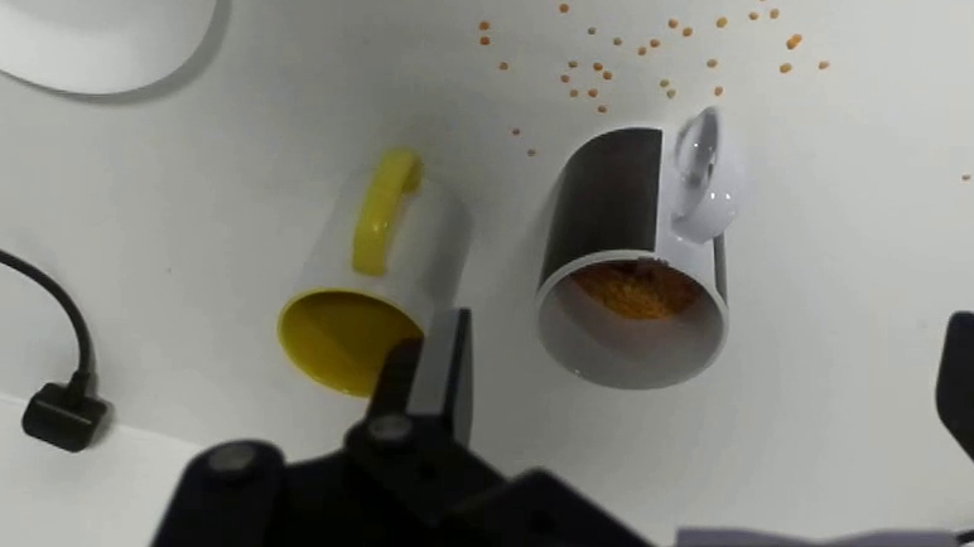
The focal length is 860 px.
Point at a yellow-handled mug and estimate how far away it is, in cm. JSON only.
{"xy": [385, 264], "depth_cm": 41.2}
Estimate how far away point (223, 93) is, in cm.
46.3
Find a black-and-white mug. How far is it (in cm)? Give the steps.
Pixel: (631, 310)
Edges: (623, 386), (653, 127)
Span in the image = sqrt((653 - 623)^2 + (386 - 127)^2) = 261 px
Physical span: about 13.0 cm
Depth = focal length * physical span / span in the image = 860 * 13.0 / 261 = 42.8 cm
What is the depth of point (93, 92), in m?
0.453
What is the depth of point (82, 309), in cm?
60.1
